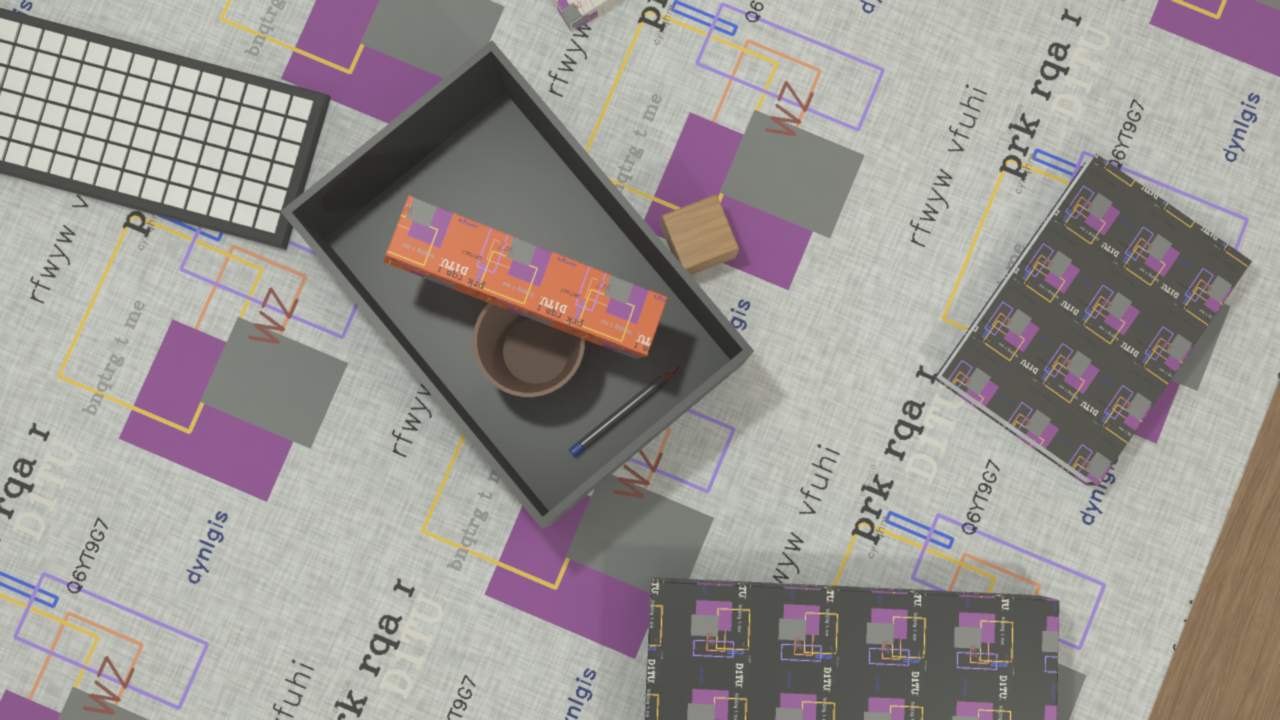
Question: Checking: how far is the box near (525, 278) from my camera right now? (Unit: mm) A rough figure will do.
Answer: 1084mm.

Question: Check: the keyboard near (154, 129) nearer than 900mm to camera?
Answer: No.

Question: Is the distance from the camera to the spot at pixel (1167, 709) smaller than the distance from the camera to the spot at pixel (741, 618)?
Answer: No.

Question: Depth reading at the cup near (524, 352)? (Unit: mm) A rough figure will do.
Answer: 1208mm.

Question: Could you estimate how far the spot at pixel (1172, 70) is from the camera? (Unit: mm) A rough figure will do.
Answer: 1236mm.

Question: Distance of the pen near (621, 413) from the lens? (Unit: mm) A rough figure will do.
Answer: 1199mm.

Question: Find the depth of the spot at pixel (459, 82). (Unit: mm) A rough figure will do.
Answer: 1125mm.

